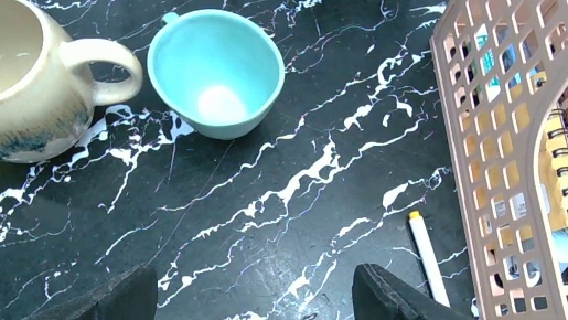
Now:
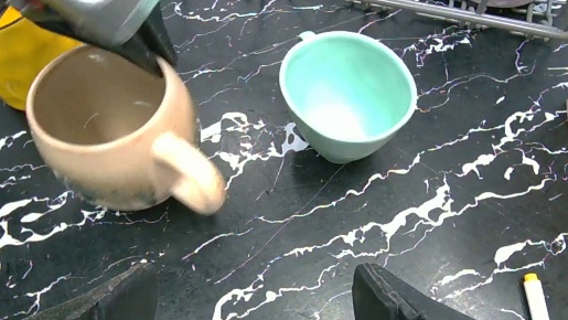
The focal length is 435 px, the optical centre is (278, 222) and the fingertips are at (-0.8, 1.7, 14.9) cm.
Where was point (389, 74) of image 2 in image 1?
[257, 47]
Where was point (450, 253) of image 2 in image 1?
[343, 206]
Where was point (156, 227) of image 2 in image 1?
[62, 238]
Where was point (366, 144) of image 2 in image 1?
[247, 122]
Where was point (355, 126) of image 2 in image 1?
[235, 104]
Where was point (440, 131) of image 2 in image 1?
[319, 90]
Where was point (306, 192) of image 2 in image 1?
[202, 174]
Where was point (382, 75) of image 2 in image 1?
[250, 49]
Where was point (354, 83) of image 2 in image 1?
[226, 60]
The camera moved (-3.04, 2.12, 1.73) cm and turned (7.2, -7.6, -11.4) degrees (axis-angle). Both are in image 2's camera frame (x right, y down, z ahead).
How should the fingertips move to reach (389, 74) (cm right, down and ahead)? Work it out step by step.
In image 1: (257, 47)
Lens distortion: small
Without the rotation = (257, 47) rotated by (-7.2, 7.6, 11.4) degrees = (343, 111)
Shift in x = 343 − 389 = -46 px
Pixels from centre = 343 − 278 = 65 px
Depth = (focal length × move right − pixels from centre × move ahead) ÷ shift = (435 × (-3.04) − 65 × 1.73) ÷ (-46) = (-1322.4 − 112.45) ÷ (-46) = -1434.85 ÷ (-46) = 31.2 cm
Right of the camera = (x − centre x) × depth ÷ focal length = (389 − 278) × 31.2 ÷ 435 = 8.0 cm
Down from the camera = (y − centre y) × depth ÷ focal length = (74 − 222) × 31.2 ÷ 435 = -10.6 cm
From the fingertips = (right, down, depth) − fingertips = (8.0, -10.6, 31.2) − (-0.8, 1.7, 14.9) = (8.8, -12.3, 16.3) cm
If I closed now, would that point be between the fingertips? no
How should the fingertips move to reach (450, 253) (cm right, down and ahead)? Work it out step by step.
In image 1: (343, 206)
Lens distortion: small
Without the rotation = (343, 206) rotated by (-7.2, 7.6, 11.4) degrees = (400, 280)
Shift in x = 400 − 450 = -50 px
Pixels from centre = 400 − 278 = 122 px
Depth = (focal length × move right − pixels from centre × move ahead) ÷ shift = (435 × (-3.04) − 122 × 1.73) ÷ (-50) = (-1322.4 − 211.06) ÷ (-50) = -1533.46 ÷ (-50) = 30.7 cm
Right of the camera = (x − centre x) × depth ÷ focal length = (450 − 278) × 30.7 ÷ 435 = 12.1 cm
Down from the camera = (y − centre y) × depth ÷ focal length = (253 − 222) × 30.7 ÷ 435 = 2.2 cm
From the fingertips = (right, down, depth) − fingertips = (12.1, 2.2, 30.7) − (-0.8, 1.7, 14.9) = (12.9, 0.5, 15.8) cm
If I closed now, would that point be between the fingertips? no
